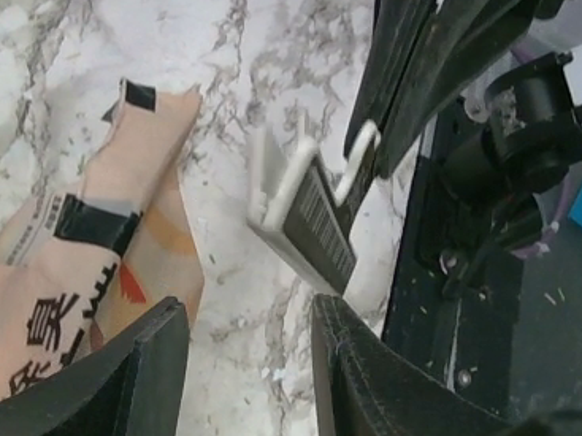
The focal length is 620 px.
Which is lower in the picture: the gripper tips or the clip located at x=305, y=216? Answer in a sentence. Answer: In the picture, the gripper tips appear lower than the clip located at x=305, y=216.
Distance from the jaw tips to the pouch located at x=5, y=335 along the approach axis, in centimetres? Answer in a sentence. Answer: The remaining forward travel before the fingers are even with the pouch located at x=5, y=335 is 4.4 cm.
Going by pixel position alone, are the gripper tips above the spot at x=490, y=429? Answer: Yes.
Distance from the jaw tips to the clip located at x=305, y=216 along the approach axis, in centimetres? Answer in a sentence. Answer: The remaining forward travel before the fingers are even with the clip located at x=305, y=216 is 2.2 cm.
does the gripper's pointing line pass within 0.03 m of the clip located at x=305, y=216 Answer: Yes
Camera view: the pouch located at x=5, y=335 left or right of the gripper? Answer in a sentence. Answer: The lateral correction needed for the pouch located at x=5, y=335 is to the left.
